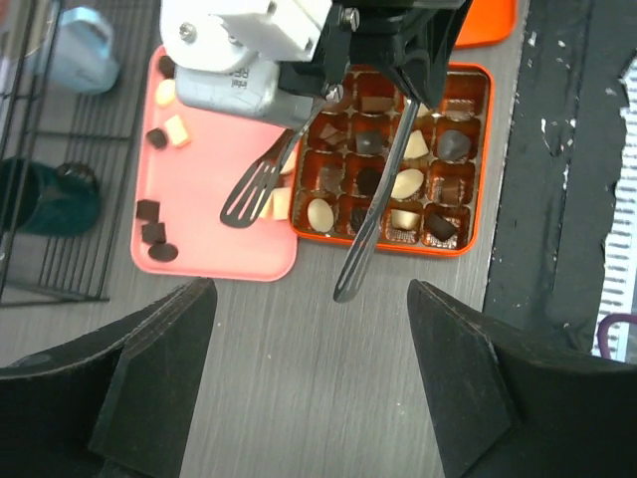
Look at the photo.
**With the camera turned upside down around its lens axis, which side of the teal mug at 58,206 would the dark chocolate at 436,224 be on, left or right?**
left

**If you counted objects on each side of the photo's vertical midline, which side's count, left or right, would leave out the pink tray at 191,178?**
right

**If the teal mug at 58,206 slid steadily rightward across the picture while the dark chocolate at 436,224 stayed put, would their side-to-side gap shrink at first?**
yes

